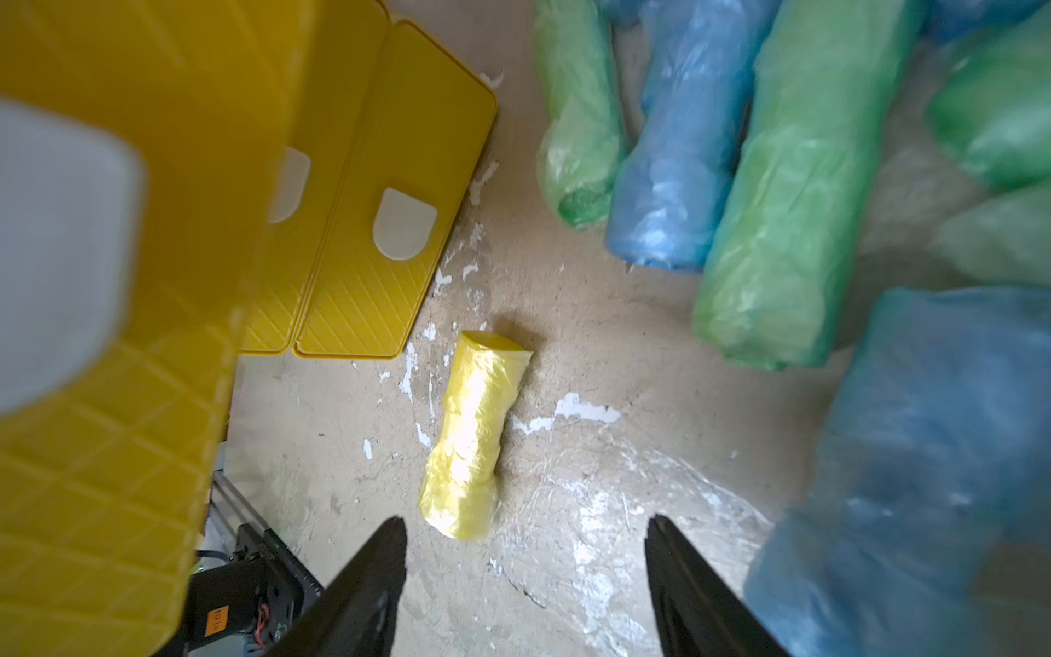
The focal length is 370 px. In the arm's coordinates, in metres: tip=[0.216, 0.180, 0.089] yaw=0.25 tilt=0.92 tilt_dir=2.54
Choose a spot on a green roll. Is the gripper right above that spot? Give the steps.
Green roll: at (833, 53)
Where the gripper would land: (650, 485)
Offset right in the image ≈ 0.074 m
Offset up in the image ≈ 0.120 m
Image right, in the arm's axes = (cos(yaw), sin(yaw)) = (cos(0.25), sin(0.25)) = (0.969, 0.247)
Image up, in the arm's axes = (-sin(yaw), cos(yaw)) = (-0.247, 0.969)
Move = offset right * image right + offset up * image up = 0.074 * (0.969, 0.247) + 0.120 * (-0.247, 0.969) = (0.042, 0.135) m
Target = tip + move = (0.216, 0.180) + (0.042, 0.135) = (0.258, 0.315) m
Distance to move = sqrt(0.042^2 + 0.135^2) = 0.141 m
Lined up (within 0.02 m)? 0.141 >= 0.02, so no
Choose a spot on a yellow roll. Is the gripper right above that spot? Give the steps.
Yellow roll: at (457, 494)
Where the gripper would land: (650, 485)
Offset right in the image ≈ -0.091 m
Offset up in the image ≈ -0.012 m
Image right, in the arm's axes = (cos(yaw), sin(yaw)) = (cos(0.25), sin(0.25)) = (0.969, 0.247)
Image up, in the arm's axes = (-sin(yaw), cos(yaw)) = (-0.247, 0.969)
Move = offset right * image right + offset up * image up = -0.091 * (0.969, 0.247) + (-0.012) * (-0.247, 0.969) = (-0.085, -0.034) m
Target = tip + move = (0.216, 0.180) + (-0.085, -0.034) = (0.131, 0.146) m
Distance to move = sqrt((-0.085)^2 + (-0.034)^2) = 0.092 m
Lined up (within 0.02 m)? 0.092 >= 0.02, so no
